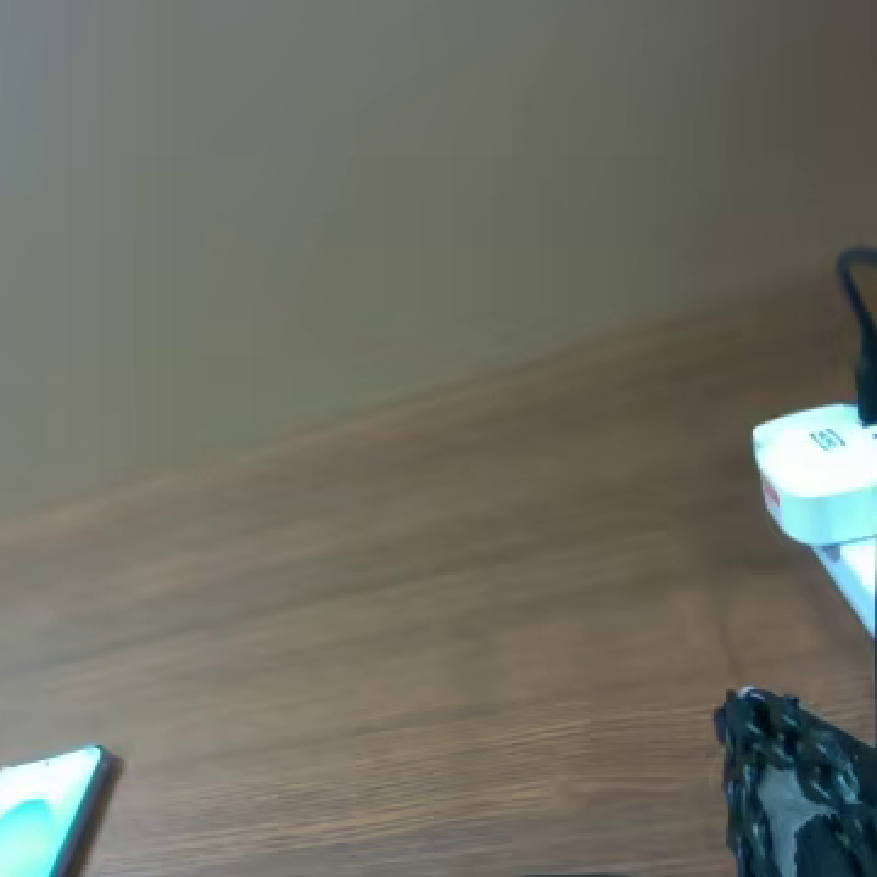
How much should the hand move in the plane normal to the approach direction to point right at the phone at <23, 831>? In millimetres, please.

The sideways and vertical offset from the gripper's axis to the phone at <23, 831> is 149 millimetres left and 241 millimetres down.

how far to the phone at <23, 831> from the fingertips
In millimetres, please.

The separation between the fingertips and the phone at <23, 831> measures 334 millimetres.

